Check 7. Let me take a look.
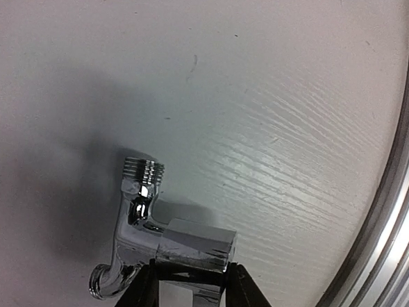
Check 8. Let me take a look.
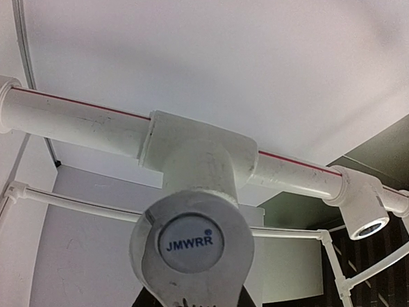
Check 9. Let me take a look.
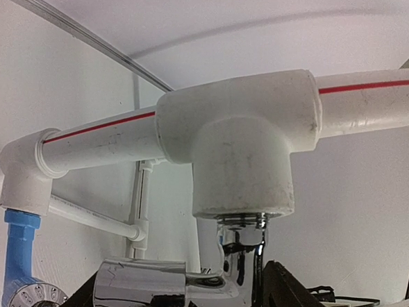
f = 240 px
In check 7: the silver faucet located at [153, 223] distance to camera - 4 inches
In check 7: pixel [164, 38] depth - 5 inches
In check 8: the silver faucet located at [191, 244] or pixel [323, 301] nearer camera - the silver faucet located at [191, 244]
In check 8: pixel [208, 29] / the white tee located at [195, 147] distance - 12 inches
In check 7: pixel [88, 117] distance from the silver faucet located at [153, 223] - 3 inches
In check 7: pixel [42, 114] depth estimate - 5 inches
